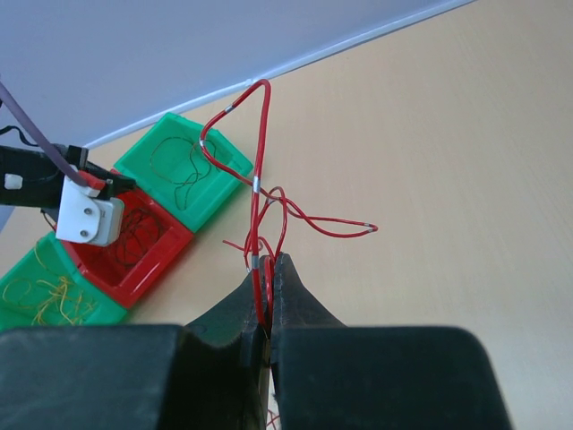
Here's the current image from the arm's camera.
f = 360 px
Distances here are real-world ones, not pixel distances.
The Euclidean distance from pixel column 113, row 364 to pixel column 399, row 320 measures three hundred fourteen millimetres.
The z-distance from the camera to pixel column 399, row 320 is three hundred fourteen millimetres.
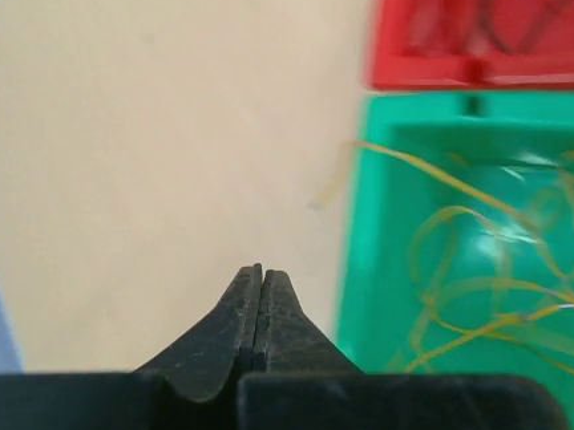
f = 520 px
The Euclidean distance from pixel column 486, row 324 to pixel column 233, row 100 measures one hundred seventy-five millimetres.
The z-distance from the camera to pixel column 294, row 21 is two hundred seventy-three millimetres.
